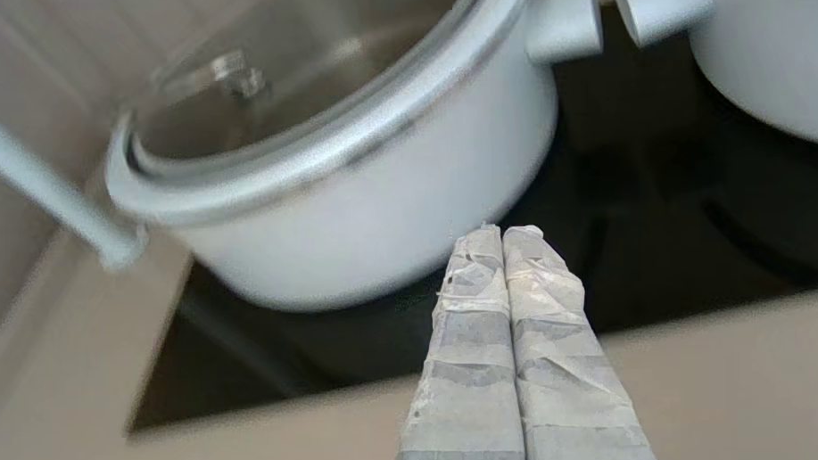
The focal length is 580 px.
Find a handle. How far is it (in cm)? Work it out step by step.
Location: (565, 27)
Opposite edges: (526, 22), (598, 7)
Span in the image = sqrt((598 - 526)^2 + (22 - 7)^2) = 74 px
True span ≈ 4.5 cm
Depth = focal length * true span / span in the image = 580 * 4.5 / 74 = 35.3 cm
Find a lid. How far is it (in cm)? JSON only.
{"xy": [331, 38], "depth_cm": 53.6}
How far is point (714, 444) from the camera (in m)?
0.261
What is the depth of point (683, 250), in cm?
32.6
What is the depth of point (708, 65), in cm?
37.3
